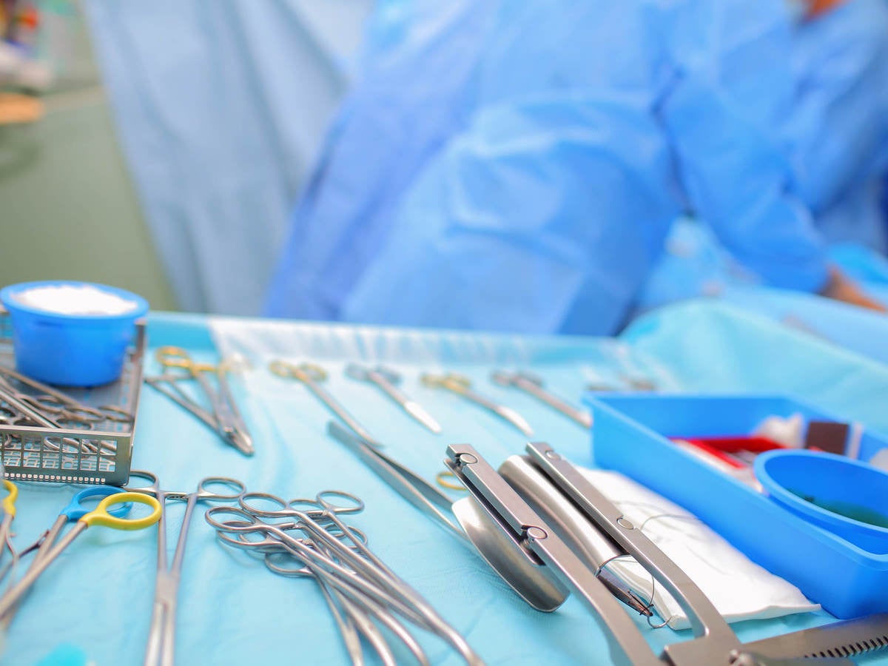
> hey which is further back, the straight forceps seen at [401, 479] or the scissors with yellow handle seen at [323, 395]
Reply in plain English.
Comparing the scissors with yellow handle seen at [323, 395] and the straight forceps seen at [401, 479], the more distant object is the scissors with yellow handle.
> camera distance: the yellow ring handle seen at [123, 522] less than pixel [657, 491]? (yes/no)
Yes
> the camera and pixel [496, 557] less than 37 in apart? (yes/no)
Yes
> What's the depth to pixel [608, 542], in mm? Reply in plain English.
Pixel [608, 542] sits 642 mm from the camera.
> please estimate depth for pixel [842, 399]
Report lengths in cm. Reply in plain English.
Pixel [842, 399] is at a depth of 103.1 cm.
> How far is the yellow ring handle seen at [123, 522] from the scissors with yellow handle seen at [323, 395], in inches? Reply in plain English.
The yellow ring handle seen at [123, 522] and the scissors with yellow handle seen at [323, 395] sit about 11.2 in from each other.
